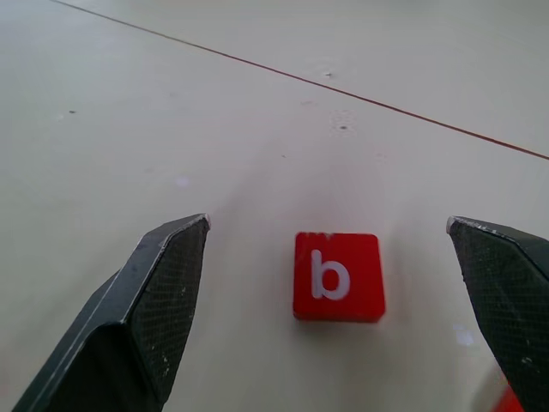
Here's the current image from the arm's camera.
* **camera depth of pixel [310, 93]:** 18.1 centimetres.
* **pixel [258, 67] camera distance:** 19.7 centimetres.
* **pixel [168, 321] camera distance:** 7.0 centimetres.
